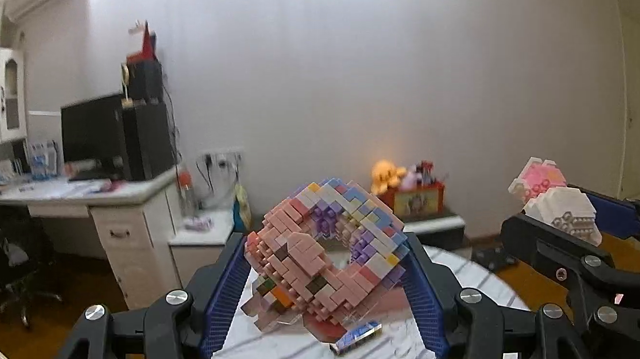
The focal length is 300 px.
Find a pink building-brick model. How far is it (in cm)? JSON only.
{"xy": [298, 280], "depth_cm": 8.9}
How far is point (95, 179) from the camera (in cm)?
126.8
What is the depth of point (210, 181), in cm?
153.3
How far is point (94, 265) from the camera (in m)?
1.613
